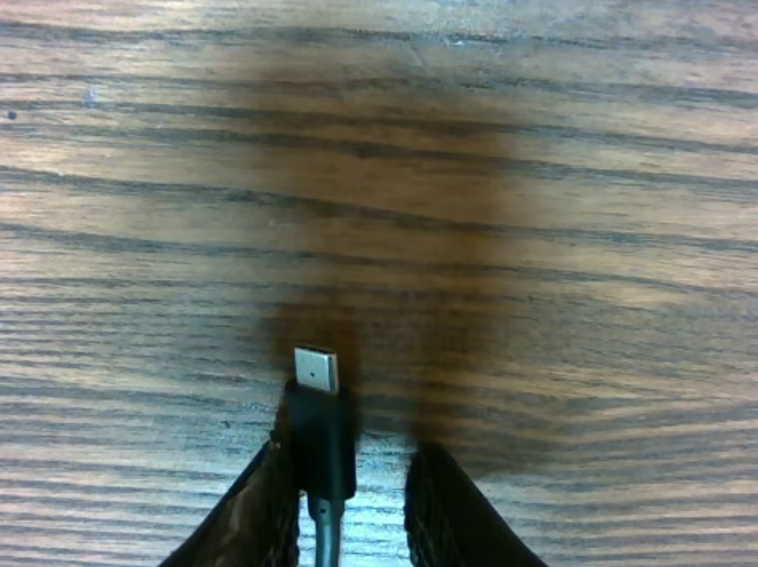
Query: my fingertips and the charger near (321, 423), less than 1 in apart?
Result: yes
